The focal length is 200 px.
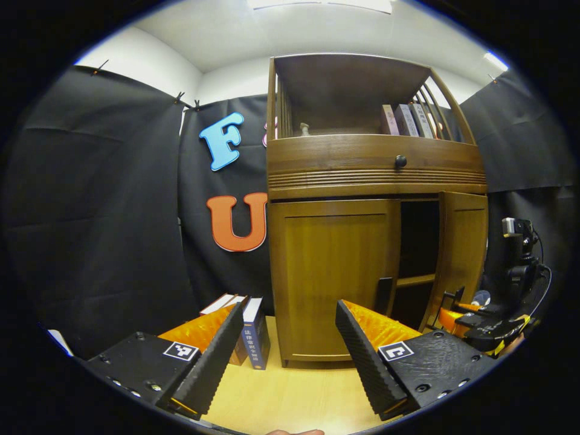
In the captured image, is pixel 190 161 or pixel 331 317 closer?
pixel 331 317

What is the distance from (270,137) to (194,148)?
0.66 m

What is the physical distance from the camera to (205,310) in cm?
41.5

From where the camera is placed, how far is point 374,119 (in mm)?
689

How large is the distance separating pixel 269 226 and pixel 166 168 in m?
0.70

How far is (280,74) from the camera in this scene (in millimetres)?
510

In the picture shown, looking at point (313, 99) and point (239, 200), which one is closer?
point (313, 99)

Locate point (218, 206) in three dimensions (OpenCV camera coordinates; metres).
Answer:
(-0.333, -0.059, 0.854)

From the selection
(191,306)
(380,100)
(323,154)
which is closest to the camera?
(323,154)

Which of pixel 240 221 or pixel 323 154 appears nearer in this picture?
pixel 323 154

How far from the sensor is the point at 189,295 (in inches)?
30.88

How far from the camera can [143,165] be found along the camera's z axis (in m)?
0.63

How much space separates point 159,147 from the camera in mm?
699

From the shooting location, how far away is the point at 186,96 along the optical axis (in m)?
1.25

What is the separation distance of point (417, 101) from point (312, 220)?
76.6 cm

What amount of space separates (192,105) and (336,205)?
116.7 centimetres

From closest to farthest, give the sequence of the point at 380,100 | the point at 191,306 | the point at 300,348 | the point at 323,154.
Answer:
the point at 323,154 < the point at 300,348 < the point at 380,100 < the point at 191,306

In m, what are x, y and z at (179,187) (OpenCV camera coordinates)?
(-0.547, -0.168, 0.832)

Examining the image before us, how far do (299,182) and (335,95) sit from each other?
0.57 m

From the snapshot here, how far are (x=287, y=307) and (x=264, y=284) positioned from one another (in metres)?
0.52

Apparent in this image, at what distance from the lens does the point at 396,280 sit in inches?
13.98

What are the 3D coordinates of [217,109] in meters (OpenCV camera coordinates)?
(-0.411, -0.689, 0.877)

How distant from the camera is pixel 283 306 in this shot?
0.40 meters
